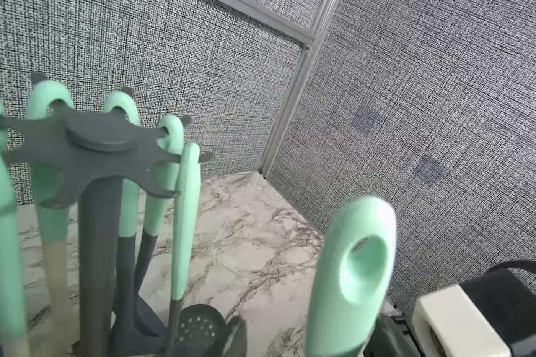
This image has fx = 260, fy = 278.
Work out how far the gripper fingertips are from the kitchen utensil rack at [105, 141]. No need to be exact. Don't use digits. Five inches
